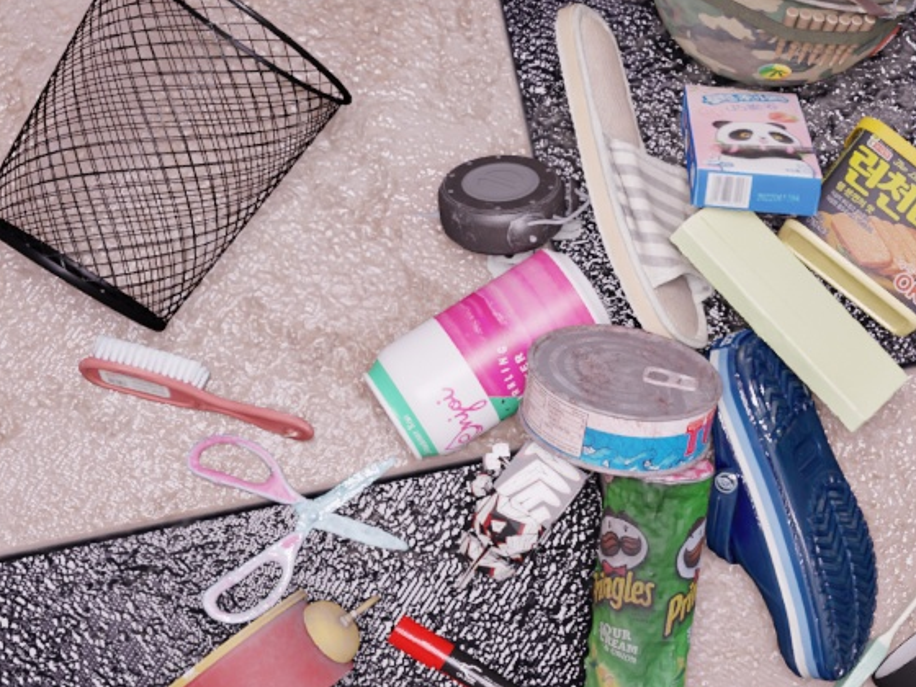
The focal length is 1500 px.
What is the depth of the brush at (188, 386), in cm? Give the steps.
Edges: (81, 360), (312, 426)
Actual span across the line of sight ≈ 17.2 cm
Span in the image = √((312 - 81)² + (426 - 360)²) = 240 px
Distance from the camera = focal length × actual span / span in the image = 1500 × 17.2 / 240 = 107.5 cm
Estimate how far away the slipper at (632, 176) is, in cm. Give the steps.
Edges: (593, 9), (676, 339)
Actual span across the line of sight ≈ 24.6 cm
Span in the image = √((676 - 593)² + (339 - 9)²) = 340 px
Distance from the camera = focal length × actual span / span in the image = 1500 × 24.6 / 340 = 108.5 cm
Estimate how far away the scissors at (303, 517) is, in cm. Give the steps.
Edges: (187, 461), (395, 461)
Actual span across the line of sight ≈ 14.9 cm
Span in the image = 395 - 187 = 208 px
Distance from the camera = focal length × actual span / span in the image = 1500 × 14.9 / 208 = 107.5 cm
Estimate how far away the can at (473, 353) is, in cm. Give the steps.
Edges: (389, 418), (594, 289)
Actual span across the line of sight ≈ 17.2 cm
Span in the image = √((594 - 389)² + (418 - 289)²) = 242 px
Distance from the camera = focal length × actual span / span in the image = 1500 × 17.2 / 242 = 106.6 cm
